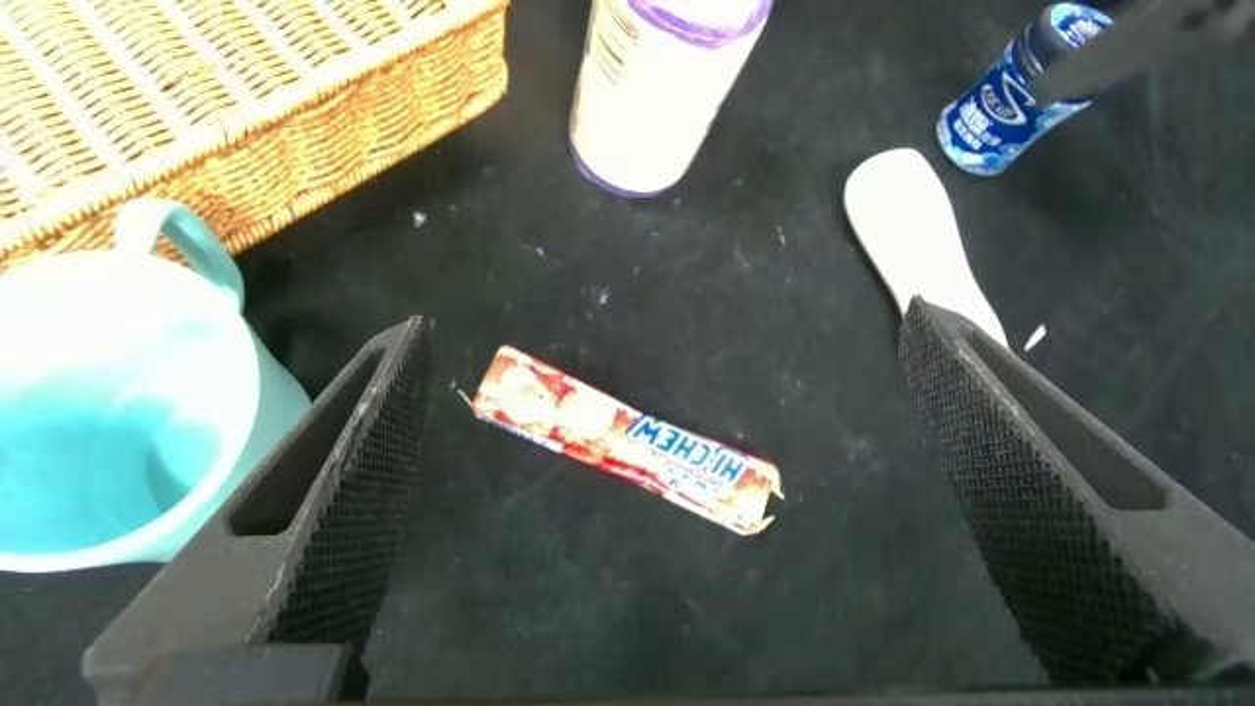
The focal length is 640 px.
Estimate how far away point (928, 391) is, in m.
0.113
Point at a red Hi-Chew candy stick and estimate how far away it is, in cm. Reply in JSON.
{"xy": [534, 401], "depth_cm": 25.4}
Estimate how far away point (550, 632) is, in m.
0.240
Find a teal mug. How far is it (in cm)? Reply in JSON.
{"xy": [150, 399], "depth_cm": 22.9}
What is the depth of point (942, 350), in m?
0.107
